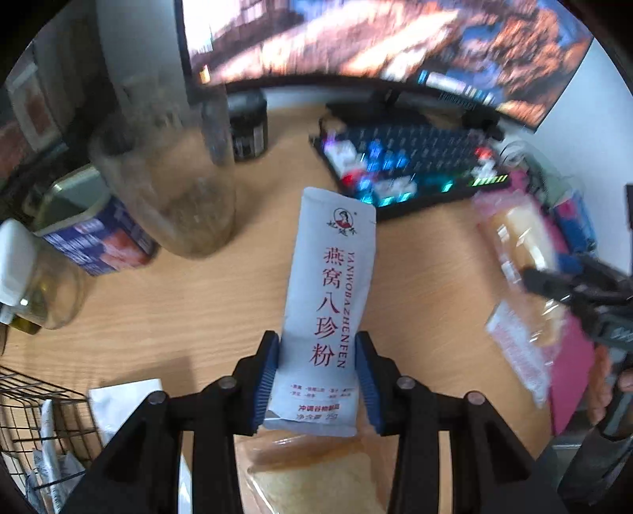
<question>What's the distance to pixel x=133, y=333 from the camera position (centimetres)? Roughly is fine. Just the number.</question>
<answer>16</answer>
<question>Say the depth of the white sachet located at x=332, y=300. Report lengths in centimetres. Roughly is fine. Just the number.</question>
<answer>12</answer>
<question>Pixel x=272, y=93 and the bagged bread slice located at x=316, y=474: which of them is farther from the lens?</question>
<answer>pixel x=272, y=93</answer>
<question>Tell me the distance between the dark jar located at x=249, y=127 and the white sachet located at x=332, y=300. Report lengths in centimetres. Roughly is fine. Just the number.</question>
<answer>19</answer>
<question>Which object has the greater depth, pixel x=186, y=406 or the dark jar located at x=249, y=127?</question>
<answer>dark jar located at x=249, y=127</answer>
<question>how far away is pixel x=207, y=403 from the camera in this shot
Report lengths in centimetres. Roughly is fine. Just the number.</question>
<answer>6</answer>
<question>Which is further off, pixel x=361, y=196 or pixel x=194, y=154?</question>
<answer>pixel x=361, y=196</answer>
